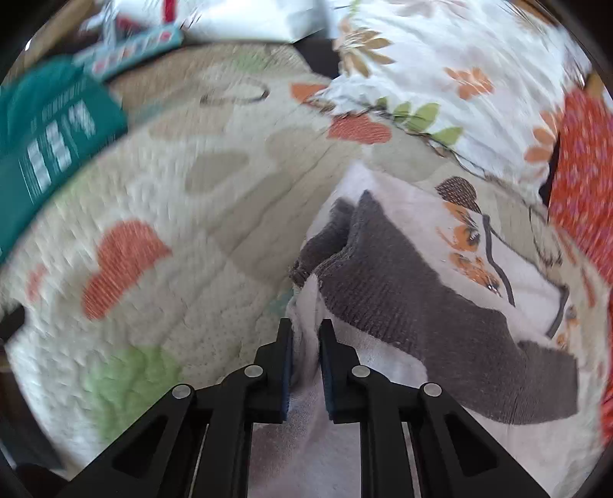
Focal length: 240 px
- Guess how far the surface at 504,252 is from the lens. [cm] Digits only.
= 19.8
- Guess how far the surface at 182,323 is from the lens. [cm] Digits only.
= 13.8
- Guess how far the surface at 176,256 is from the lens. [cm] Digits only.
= 15.7
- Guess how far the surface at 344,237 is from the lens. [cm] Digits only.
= 15.1
